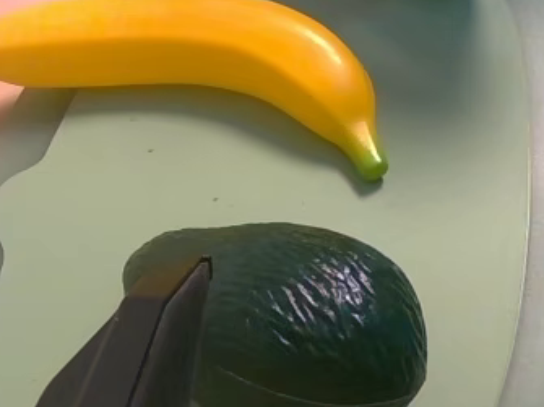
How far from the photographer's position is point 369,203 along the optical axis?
0.787ft

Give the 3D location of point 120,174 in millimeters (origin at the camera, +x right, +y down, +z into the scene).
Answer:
(-57, -11, 255)

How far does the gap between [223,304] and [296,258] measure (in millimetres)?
22

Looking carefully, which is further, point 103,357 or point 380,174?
point 380,174

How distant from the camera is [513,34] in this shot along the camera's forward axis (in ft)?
0.959

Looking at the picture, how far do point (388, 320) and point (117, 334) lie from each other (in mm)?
79

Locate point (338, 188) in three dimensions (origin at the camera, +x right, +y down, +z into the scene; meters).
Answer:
(0.025, -0.005, 0.245)

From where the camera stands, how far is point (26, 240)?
0.240 m

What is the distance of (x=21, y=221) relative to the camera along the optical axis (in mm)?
245

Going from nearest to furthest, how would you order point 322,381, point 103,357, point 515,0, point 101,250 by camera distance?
point 103,357, point 322,381, point 101,250, point 515,0

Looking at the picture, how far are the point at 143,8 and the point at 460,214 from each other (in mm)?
147

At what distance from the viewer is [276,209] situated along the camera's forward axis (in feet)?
0.788

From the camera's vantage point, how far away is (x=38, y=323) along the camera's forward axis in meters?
0.220

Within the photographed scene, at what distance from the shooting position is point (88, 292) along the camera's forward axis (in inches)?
8.84

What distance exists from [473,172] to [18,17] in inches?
7.27

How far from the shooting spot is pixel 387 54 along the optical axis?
0.287 metres

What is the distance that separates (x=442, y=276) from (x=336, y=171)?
0.060 m

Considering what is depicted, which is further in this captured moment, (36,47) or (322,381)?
(36,47)

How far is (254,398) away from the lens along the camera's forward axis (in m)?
0.157

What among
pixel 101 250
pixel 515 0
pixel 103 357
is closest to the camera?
pixel 103 357

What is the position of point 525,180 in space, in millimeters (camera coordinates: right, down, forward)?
(98, -9, 242)

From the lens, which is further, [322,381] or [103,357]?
[322,381]

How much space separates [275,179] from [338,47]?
0.193 feet
